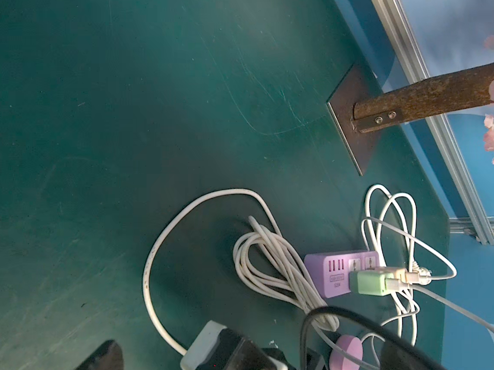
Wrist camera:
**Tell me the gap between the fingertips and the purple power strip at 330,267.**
291 mm

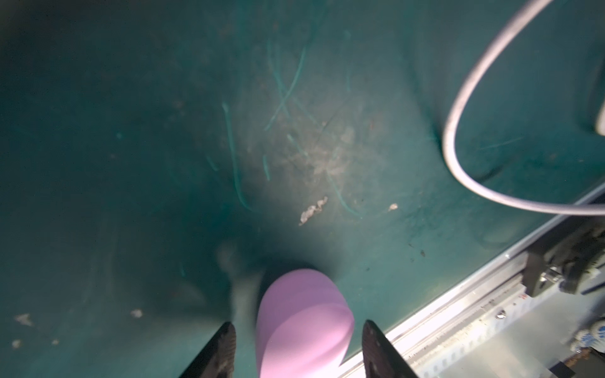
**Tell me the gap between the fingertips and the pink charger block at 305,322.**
16 mm

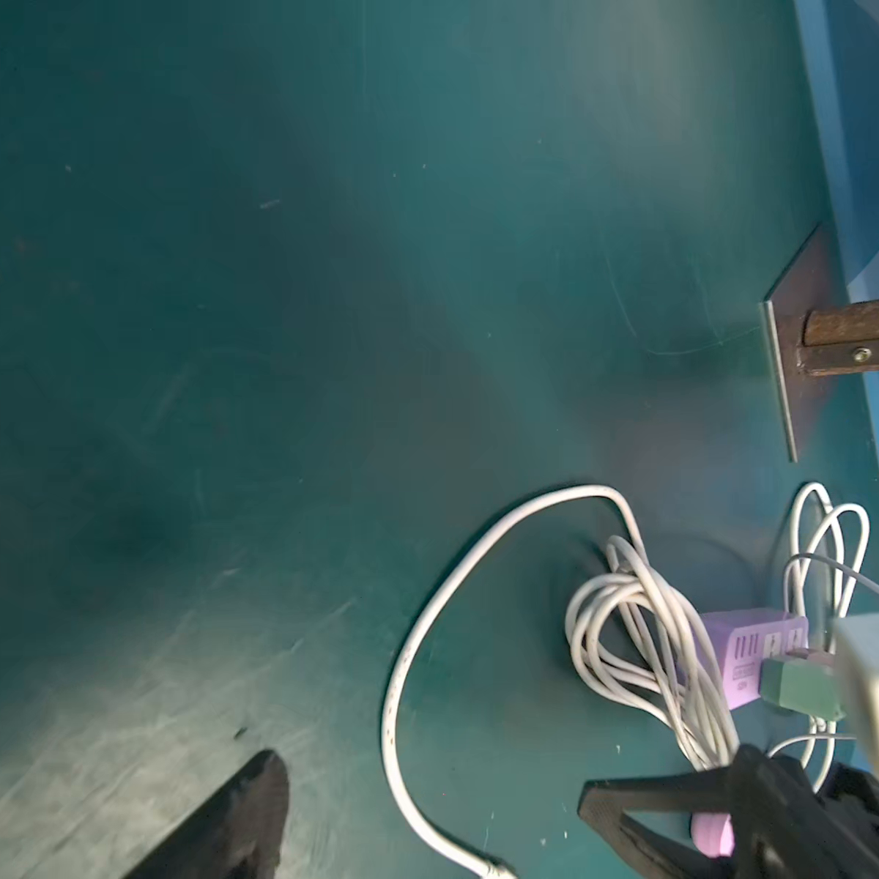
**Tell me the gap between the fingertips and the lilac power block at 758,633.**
283 mm

